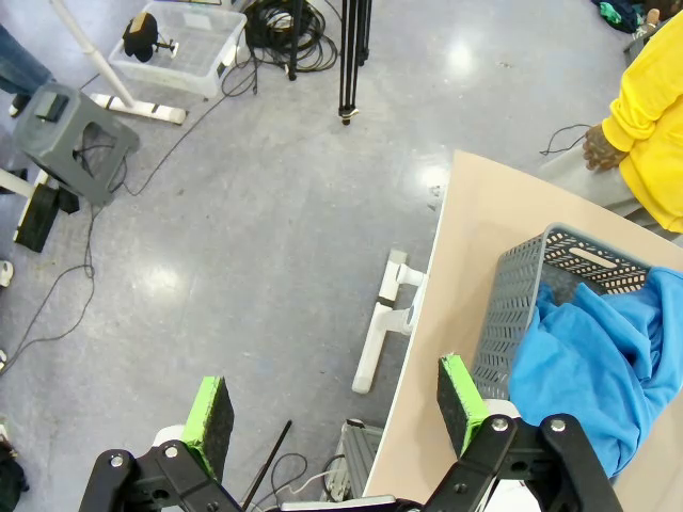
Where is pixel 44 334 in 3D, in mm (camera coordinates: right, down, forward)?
(-1240, 318, 1260)

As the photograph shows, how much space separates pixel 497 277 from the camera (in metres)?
0.481

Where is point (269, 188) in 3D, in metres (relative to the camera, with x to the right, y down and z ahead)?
(-0.261, -0.259, 1.396)

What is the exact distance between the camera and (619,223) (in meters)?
0.522

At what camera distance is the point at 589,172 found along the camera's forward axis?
2.577 ft

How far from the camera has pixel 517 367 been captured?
0.338 m

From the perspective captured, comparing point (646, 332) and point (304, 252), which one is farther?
point (304, 252)

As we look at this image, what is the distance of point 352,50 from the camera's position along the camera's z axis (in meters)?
1.057

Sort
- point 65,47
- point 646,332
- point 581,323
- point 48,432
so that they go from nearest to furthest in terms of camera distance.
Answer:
point 646,332 < point 581,323 < point 48,432 < point 65,47

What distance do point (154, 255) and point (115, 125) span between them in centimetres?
52.0

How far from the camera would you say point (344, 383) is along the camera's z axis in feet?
4.310

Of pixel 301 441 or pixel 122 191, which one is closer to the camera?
pixel 301 441

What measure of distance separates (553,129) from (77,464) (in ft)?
8.393

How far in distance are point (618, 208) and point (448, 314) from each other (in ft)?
2.009

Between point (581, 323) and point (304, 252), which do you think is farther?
point (304, 252)

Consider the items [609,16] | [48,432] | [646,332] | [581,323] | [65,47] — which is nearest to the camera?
[646,332]

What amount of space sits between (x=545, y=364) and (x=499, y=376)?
6.4cm

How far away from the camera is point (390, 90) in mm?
1483

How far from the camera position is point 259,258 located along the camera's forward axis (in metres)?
1.358

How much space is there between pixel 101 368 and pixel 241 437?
61.2cm

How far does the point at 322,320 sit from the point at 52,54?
6.751 ft

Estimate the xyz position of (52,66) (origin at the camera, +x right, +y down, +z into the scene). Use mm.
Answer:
(-1560, -1041, 1484)

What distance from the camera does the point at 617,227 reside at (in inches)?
20.49
